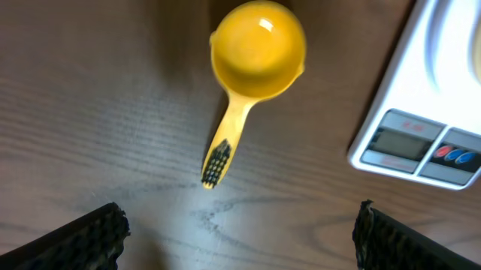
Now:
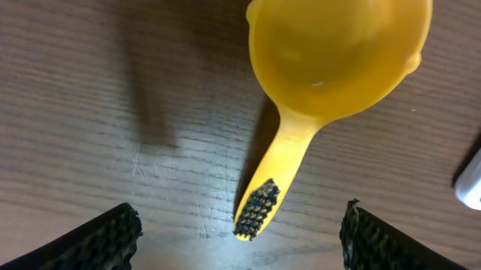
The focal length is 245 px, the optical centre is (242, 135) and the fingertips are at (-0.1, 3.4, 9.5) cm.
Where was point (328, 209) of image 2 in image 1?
[266, 168]
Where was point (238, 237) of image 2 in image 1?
[204, 185]
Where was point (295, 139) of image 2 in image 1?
[239, 111]
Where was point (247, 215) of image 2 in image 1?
[210, 167]
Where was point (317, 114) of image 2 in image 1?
[251, 95]
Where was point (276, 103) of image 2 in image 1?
[227, 88]
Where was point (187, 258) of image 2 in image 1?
[169, 204]
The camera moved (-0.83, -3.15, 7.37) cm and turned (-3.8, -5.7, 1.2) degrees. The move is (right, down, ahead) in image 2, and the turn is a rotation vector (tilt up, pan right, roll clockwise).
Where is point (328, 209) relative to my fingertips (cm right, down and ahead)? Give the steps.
Same point in image 1: (266, 168)
Lens distortion: small
With the camera's turn undone = (266, 168) rotated by (3.8, 5.7, -1.2) degrees = (291, 151)
Disparity in y = 151 − 209 = -58 px
Pixels from centre = 151 − 135 = 16 px
Depth = (focal length × move down − pixels from centre × move ahead) ÷ disparity = (245 × (-3.15) − 16 × 7.37) ÷ (-58) = (-771.75 − 117.92) ÷ (-58) = -889.67 ÷ (-58) = 15.3 cm
Right of the camera = (x − centre x) × depth ÷ focal length = (328 − 242) × 15.3 ÷ 245 = 5.4 cm
Down from the camera = (y − centre y) × depth ÷ focal length = (209 − 135) × 15.3 ÷ 245 = 4.6 cm
Offset = (right, down, depth) − fingertips = (5.4, 4.6, 15.3) − (-0.1, 3.4, 9.5) = (5.5, 1.2, 5.8) cm
Between the fingers? no
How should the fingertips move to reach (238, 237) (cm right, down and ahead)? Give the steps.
Same point in image 1: (204, 185)
Lens distortion: small
With the camera's turn undone = (204, 185) rotated by (3.8, 5.7, -1.2) degrees = (230, 168)
Disparity in y = 168 − 237 = -69 px
Pixels from centre = 168 − 135 = 33 px
Depth = (focal length × move down − pixels from centre × move ahead) ÷ disparity = (245 × (-3.15) − 33 × 7.37) ÷ (-69) = (-771.75 − 243.21) ÷ (-69) = -1014.96 ÷ (-69) = 14.7 cm
Right of the camera = (x − centre x) × depth ÷ focal length = (238 − 242) × 14.7 ÷ 245 = -0.2 cm
Down from the camera = (y − centre y) × depth ÷ focal length = (237 − 135) × 14.7 ÷ 245 = 6.1 cm
Offset = (right, down, depth) − fingertips = (-0.2, 6.1, 14.7) − (-0.1, 3.4, 9.5) = (-0.1, 2.7, 5.2) cm
Between the fingers? no
